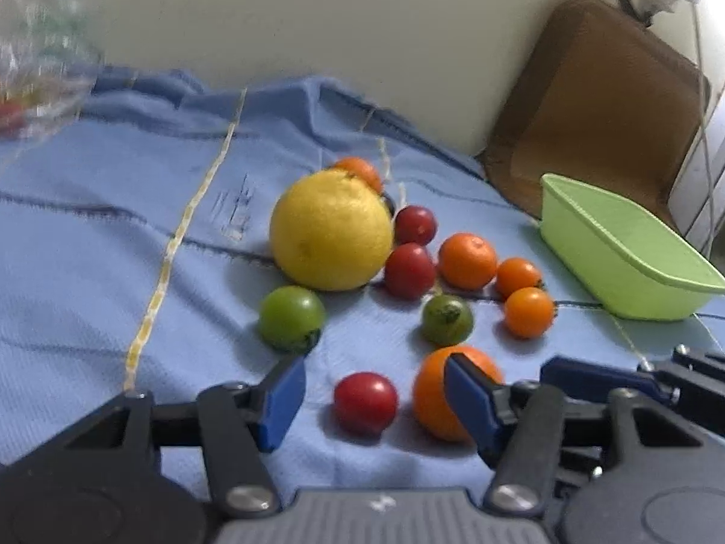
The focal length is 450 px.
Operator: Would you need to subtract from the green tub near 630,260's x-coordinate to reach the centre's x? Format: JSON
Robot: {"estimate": "yes"}
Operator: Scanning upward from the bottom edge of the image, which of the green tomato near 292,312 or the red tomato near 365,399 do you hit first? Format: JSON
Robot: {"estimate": "the red tomato"}
